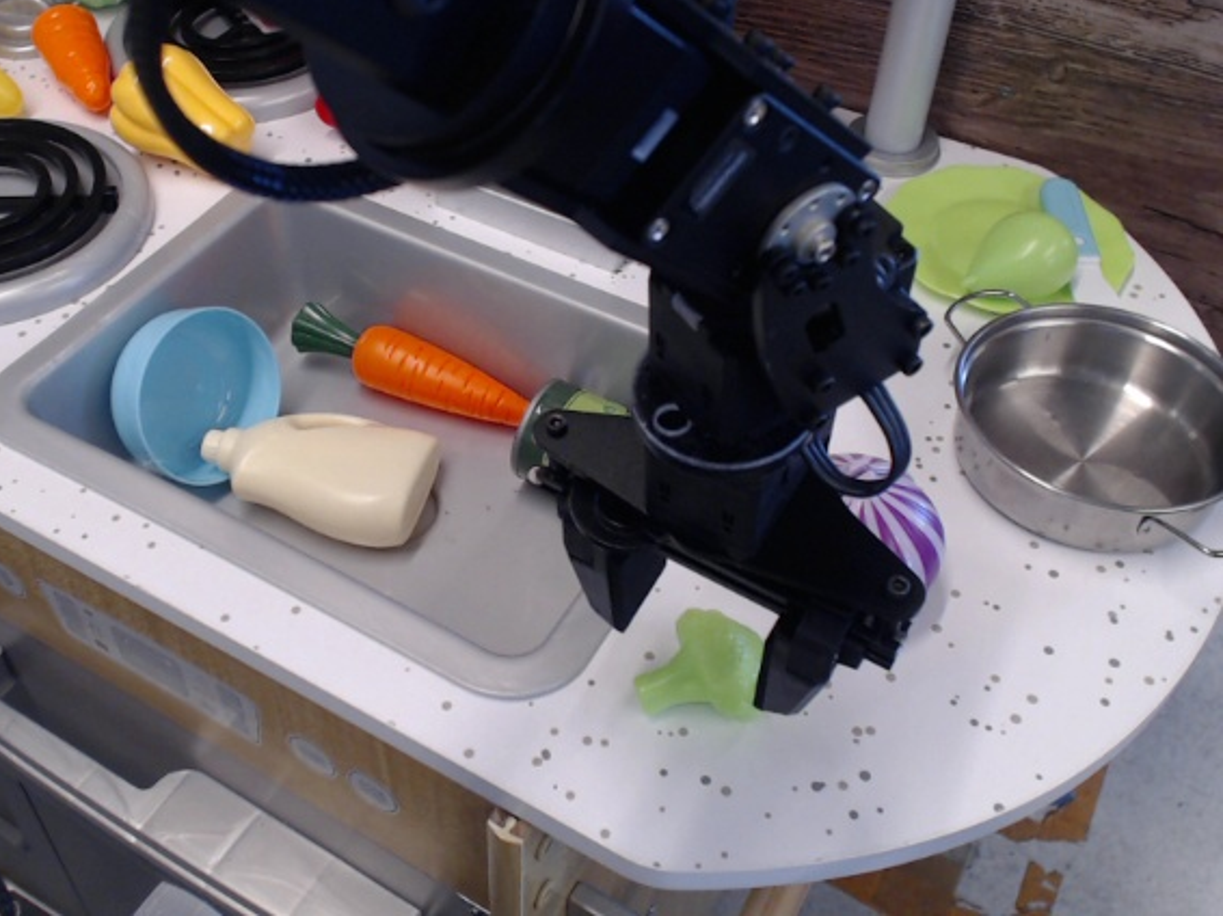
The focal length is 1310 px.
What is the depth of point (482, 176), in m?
0.17
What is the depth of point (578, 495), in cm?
33.5
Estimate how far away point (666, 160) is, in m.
0.20
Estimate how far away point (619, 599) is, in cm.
36.2
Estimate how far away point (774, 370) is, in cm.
23.7
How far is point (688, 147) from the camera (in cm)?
19.5
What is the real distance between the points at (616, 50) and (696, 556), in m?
0.17
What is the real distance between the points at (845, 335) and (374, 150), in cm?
10.8
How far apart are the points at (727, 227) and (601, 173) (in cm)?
2.6
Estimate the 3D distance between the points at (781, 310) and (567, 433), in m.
0.11
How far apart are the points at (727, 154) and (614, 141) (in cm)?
1.8
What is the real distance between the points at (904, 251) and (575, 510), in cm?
11.5
